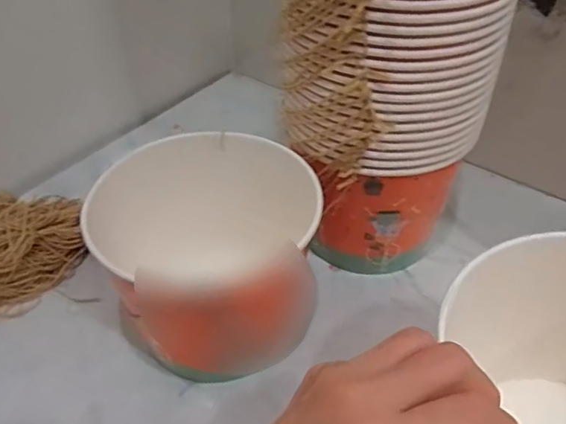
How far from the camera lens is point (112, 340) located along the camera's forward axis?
1.522ft

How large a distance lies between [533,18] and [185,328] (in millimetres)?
418

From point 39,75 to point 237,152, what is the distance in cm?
21.9

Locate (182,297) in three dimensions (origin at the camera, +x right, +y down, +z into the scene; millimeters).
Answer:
(-77, 66, 426)

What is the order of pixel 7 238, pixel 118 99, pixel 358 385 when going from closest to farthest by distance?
1. pixel 358 385
2. pixel 7 238
3. pixel 118 99

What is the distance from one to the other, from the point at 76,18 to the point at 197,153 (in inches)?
8.42

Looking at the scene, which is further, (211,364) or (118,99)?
(118,99)

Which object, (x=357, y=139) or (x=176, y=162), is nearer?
(x=357, y=139)

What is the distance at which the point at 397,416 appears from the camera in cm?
22.5

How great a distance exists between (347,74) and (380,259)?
192 millimetres

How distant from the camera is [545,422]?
36.9 centimetres

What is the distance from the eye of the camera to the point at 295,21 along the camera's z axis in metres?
0.375

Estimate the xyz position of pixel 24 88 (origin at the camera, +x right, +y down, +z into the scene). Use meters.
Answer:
(-0.238, -0.114, 0.510)

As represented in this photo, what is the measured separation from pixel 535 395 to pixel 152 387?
282 mm

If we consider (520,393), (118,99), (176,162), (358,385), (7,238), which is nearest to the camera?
(358,385)

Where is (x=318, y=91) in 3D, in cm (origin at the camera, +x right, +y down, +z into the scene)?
(2.5, -8.6, 39.1)

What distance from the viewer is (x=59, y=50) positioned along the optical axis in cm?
52.9

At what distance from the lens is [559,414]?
36.8 centimetres

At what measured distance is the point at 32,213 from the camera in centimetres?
50.8

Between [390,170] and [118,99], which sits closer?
[390,170]

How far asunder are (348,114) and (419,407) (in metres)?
0.216

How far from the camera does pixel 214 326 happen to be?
1.432 feet

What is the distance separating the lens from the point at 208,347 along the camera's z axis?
435 millimetres
